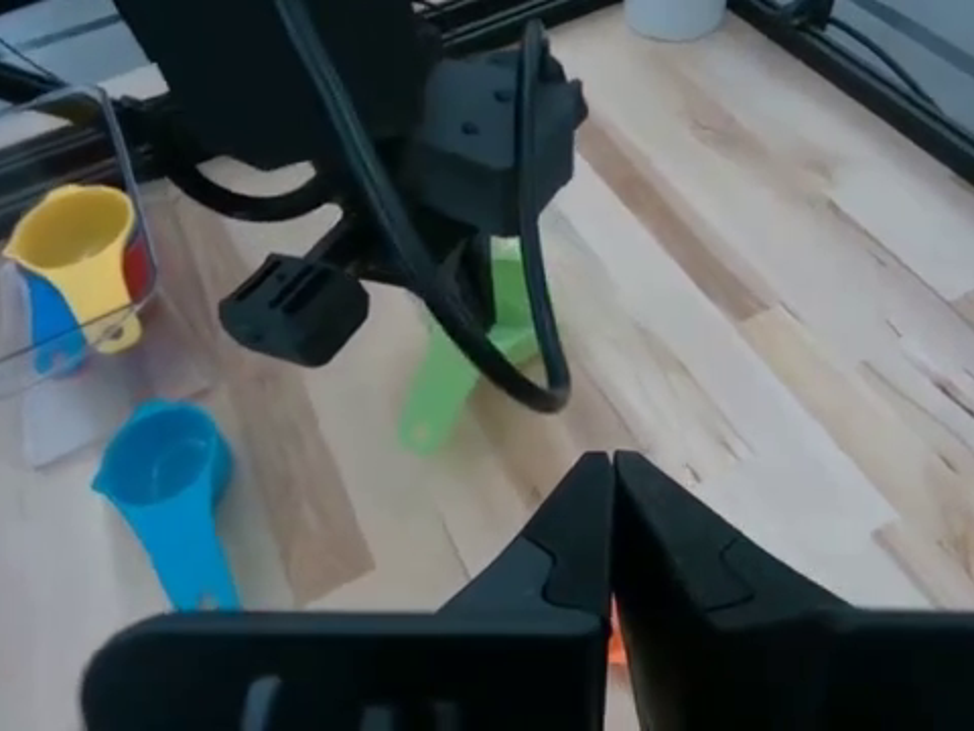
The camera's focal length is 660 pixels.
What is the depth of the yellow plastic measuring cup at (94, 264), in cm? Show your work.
Real size ≈ 6.4 cm
Edge pixels: (63, 295), (136, 225)
Size in the image = √((136 − 63)² + (295 − 225)²) = 101 px
Depth = focal length × real size ÷ size in the image = 660 × 6.4 ÷ 101 = 41.8 cm
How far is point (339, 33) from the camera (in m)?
0.16
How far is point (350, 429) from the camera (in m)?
0.41
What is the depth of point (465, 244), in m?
0.28
